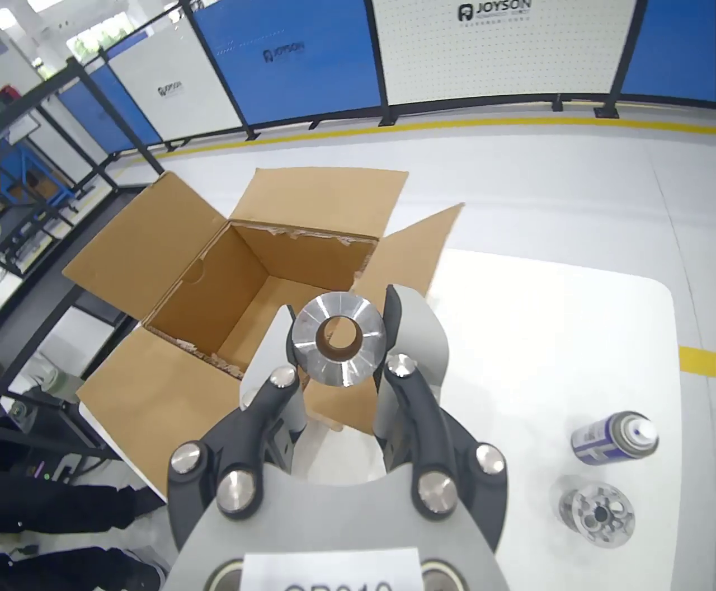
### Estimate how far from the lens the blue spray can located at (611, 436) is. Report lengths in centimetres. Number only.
24.4

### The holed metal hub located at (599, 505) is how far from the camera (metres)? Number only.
0.242

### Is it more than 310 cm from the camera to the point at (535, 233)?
No.

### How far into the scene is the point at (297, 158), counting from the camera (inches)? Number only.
88.7

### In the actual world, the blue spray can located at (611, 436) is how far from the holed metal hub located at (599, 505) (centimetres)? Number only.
7.0

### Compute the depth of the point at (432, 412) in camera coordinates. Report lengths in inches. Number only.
2.9

